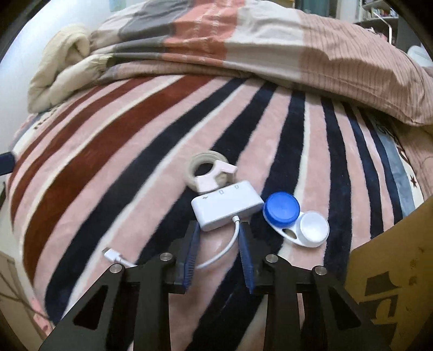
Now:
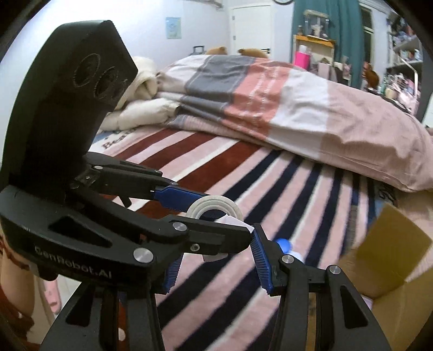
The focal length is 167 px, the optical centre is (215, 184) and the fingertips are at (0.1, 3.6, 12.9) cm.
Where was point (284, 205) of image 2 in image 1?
[266, 134]
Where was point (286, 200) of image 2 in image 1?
[268, 128]
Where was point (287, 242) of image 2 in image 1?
[290, 197]
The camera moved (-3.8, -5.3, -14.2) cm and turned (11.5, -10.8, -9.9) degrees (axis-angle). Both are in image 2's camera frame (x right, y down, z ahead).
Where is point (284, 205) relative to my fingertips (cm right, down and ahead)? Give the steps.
In image 1: (266, 134)
Lens distortion: too large to triangulate
Depth by eye: about 33.0 cm
Right of the camera: about 14.5 cm
Down from the camera: about 4.4 cm
Offset = (right, down, depth) - fingertips = (14.5, 4.4, 33.0) - (0.1, 3.6, 12.9) = (14.4, 0.8, 20.1) cm
Between the fingers? no
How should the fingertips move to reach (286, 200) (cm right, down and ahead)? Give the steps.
In image 1: (268, 128)
Lens distortion: too large to triangulate
Depth by eye: about 33.9 cm
Right of the camera: about 15.4 cm
Down from the camera: about 3.5 cm
Offset = (right, down, depth) - fingertips = (15.4, 3.5, 33.9) - (0.1, 3.6, 12.9) = (15.3, -0.1, 21.0) cm
Between the fingers? no
